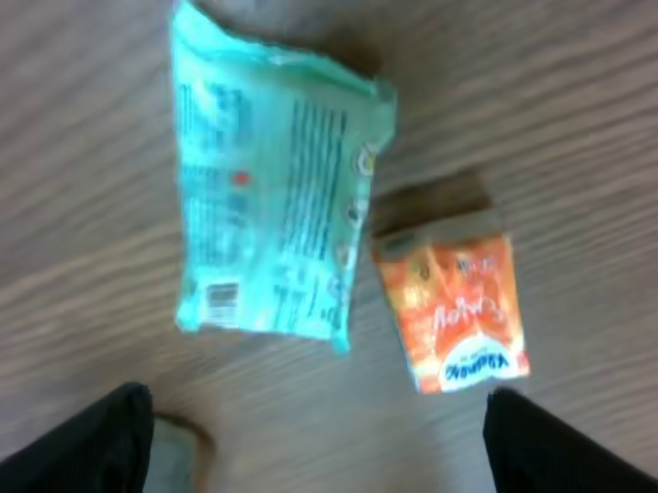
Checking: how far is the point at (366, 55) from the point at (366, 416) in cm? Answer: 18.1 cm
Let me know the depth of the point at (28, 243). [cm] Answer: 18.8 cm
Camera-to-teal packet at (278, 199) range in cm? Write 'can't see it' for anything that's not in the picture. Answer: 15.5 cm
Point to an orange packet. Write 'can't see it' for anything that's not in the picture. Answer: (453, 314)
